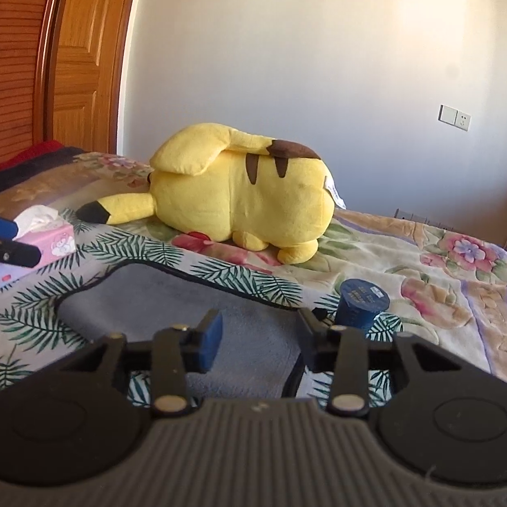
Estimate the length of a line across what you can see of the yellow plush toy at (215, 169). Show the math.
Physical span ≈ 21.2 cm
Endpoints: (202, 232), (225, 125)
Span in pixels = √((225 - 202)² + (232 - 125)²) = 109 px
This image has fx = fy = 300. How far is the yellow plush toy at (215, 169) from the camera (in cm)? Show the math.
Depth = focal length · physical span / span in pixels = 300 · 21.2 / 109 = 58.3 cm
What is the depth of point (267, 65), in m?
1.326
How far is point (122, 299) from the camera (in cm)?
34.7
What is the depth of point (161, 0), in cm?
127.6
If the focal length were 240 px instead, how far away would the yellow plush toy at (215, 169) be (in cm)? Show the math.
Depth = focal length · physical span / span in pixels = 240 · 21.2 / 109 = 46.7 cm
